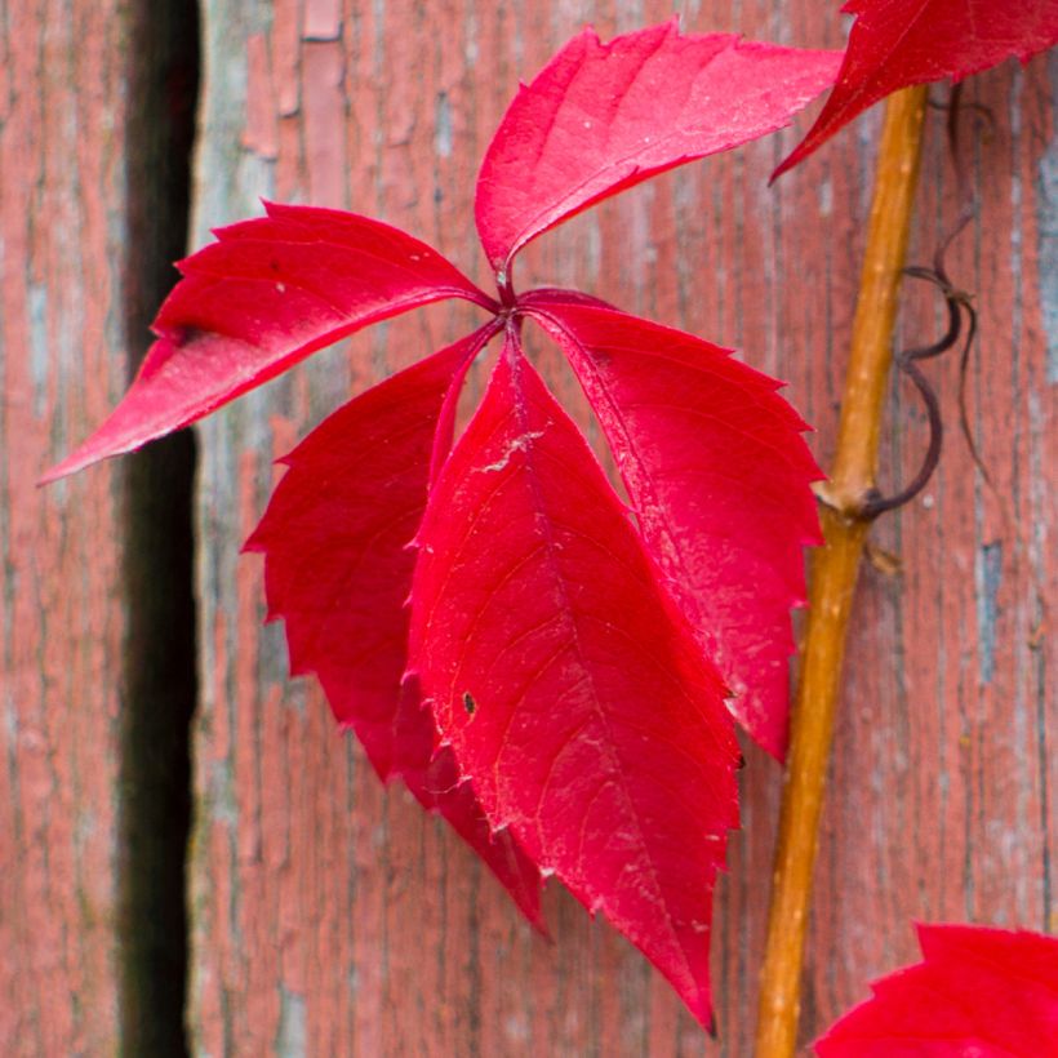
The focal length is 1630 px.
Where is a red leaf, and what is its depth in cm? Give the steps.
Location: (570, 678)
Endpoints: (509, 332), (699, 1018)
Size in the image = sqrt((699 - 509)^2 + (1018 - 332)^2) = 712 px
Real size ≈ 8.1 cm
Distance = focal length * real size / size in the image = 1630 * 8.1 / 712 = 18.5 cm
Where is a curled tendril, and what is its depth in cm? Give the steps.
Location: (950, 336)
Endpoints: (907, 502), (958, 88)
Size in the image = sqrt((958 - 907)^2 + (502 - 88)^2) = 417 px
Real size ≈ 5.6 cm
Distance = focal length * real size / size in the image = 1630 * 5.6 / 417 = 21.9 cm
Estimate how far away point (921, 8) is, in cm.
19.1
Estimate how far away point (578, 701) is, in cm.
18.6
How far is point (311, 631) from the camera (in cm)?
21.3
